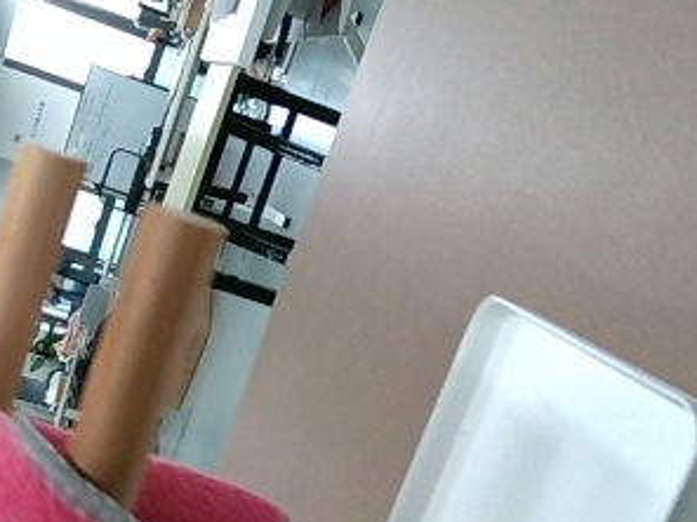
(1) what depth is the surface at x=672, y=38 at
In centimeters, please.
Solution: around 22.1 cm
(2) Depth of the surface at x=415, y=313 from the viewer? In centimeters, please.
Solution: around 31.5 cm
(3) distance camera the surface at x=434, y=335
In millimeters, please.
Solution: around 295 mm
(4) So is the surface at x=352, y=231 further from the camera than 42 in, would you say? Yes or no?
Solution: no
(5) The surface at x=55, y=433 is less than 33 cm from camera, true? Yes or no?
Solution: yes
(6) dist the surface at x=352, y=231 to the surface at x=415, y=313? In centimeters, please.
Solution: around 12.2 cm
